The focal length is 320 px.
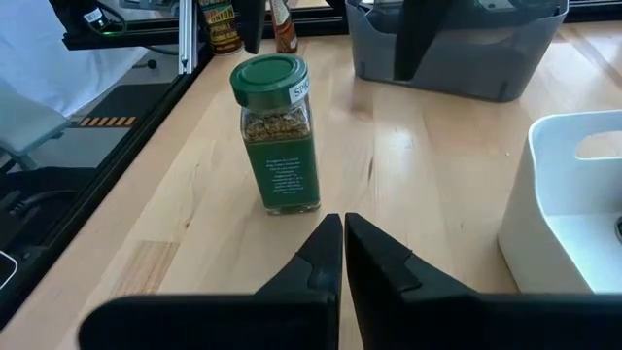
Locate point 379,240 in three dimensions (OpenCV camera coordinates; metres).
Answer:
(0.018, 0.017, 0.081)

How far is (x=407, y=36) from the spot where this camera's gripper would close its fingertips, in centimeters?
7.1

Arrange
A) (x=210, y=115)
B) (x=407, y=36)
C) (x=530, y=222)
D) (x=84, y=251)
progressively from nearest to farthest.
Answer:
(x=407, y=36) < (x=530, y=222) < (x=84, y=251) < (x=210, y=115)

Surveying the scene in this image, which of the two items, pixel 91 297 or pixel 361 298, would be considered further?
pixel 91 297

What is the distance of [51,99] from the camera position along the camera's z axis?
209.4 cm

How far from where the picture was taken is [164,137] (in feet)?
1.097

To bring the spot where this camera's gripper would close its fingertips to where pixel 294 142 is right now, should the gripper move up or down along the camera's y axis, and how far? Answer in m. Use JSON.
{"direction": "up", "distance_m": 0.037}

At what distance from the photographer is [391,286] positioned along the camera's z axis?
6.1 centimetres

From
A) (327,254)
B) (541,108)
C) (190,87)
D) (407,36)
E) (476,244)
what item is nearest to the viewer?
(327,254)

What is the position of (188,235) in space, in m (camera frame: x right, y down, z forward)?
(-0.091, 0.048, 0.237)

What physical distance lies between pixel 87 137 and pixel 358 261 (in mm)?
2299

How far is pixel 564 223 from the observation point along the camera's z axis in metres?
0.205

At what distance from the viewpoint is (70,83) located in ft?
7.181

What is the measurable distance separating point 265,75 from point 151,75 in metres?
2.724

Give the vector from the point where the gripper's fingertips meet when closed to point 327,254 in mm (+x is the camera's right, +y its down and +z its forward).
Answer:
(-6, 0, -36)

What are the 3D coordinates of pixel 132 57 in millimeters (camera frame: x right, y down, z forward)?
(-1522, -990, 2695)

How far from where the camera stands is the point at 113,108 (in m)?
2.161

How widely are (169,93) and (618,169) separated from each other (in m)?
0.427

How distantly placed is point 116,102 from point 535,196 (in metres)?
2.590

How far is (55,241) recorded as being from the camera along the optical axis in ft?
0.792

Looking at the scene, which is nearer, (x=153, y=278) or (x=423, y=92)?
(x=153, y=278)

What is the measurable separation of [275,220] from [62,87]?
260.7 centimetres

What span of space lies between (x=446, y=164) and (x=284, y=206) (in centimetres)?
13.9

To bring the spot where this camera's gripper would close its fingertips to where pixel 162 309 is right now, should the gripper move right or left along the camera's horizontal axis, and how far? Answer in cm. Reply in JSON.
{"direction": "left", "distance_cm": 2.7}

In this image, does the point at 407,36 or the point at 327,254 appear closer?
the point at 327,254

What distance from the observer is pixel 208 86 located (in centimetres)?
40.6

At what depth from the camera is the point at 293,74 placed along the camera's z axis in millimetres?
172
